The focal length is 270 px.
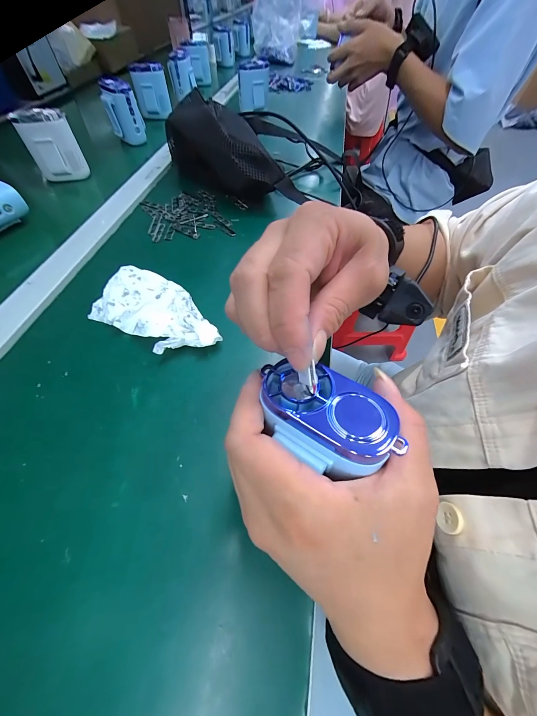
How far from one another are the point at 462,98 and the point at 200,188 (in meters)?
0.48

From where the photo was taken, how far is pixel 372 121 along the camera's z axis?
4.481 feet

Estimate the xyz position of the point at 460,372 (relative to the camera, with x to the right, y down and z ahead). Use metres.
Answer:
(0.118, 0.009, 0.164)

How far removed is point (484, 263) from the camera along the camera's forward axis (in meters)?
0.22

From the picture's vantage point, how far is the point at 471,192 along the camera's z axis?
0.72m

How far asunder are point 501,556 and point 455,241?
10.66 inches

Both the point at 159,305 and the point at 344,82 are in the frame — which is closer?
the point at 159,305

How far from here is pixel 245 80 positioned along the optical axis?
0.56 metres

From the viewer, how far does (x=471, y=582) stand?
12.8 centimetres

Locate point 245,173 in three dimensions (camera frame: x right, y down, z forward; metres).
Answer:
(-0.031, -0.248, 0.358)

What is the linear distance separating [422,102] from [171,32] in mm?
1028

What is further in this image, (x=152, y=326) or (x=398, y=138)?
(x=398, y=138)

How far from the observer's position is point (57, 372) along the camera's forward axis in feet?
0.78

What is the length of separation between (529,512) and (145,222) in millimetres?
457

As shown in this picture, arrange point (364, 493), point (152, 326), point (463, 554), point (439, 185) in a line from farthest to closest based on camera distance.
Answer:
point (439, 185) > point (152, 326) > point (463, 554) > point (364, 493)

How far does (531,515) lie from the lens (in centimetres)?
12.2

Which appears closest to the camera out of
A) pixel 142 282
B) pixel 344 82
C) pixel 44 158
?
pixel 142 282

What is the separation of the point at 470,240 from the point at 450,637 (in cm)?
28.5

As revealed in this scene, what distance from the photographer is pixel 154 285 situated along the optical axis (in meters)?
0.29

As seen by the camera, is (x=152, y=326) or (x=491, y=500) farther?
(x=152, y=326)

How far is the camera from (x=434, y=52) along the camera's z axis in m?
0.52

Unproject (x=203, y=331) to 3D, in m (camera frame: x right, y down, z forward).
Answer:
(-0.060, -0.024, 0.246)

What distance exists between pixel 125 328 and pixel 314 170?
1.376ft
